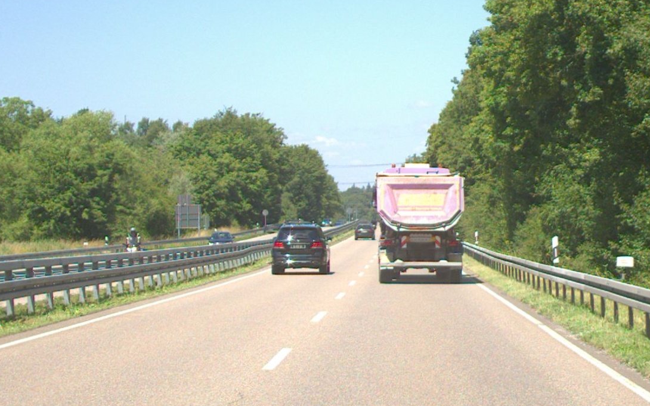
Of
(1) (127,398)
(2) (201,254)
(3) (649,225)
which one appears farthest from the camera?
(2) (201,254)

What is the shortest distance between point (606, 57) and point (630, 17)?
4.16 ft

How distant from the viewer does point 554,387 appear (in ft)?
64.3

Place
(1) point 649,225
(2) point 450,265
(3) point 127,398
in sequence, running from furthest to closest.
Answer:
(2) point 450,265
(1) point 649,225
(3) point 127,398

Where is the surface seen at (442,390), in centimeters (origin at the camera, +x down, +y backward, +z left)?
(176, -1925, -111)

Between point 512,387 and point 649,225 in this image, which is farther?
point 649,225

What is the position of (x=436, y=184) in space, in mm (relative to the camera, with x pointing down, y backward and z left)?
(-531, -58096, -3169)

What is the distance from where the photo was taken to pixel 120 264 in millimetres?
48916

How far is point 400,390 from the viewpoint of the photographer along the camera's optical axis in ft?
63.1

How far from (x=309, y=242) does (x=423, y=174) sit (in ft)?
40.0

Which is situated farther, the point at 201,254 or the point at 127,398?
the point at 201,254

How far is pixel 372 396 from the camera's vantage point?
18380mm

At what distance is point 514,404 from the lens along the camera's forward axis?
17.7 metres

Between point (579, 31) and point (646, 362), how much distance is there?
86.3ft

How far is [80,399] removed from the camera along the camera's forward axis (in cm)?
1808

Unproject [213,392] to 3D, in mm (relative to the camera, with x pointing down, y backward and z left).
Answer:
(1739, -18904, 1032)

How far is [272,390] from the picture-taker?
1908cm

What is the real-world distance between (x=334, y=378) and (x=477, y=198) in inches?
1467

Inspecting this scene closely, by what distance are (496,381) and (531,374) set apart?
1499 millimetres

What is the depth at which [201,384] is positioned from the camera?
64.9 feet

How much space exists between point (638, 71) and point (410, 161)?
22.5m

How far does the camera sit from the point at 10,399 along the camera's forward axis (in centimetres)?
1781

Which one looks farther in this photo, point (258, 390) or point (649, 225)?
point (649, 225)
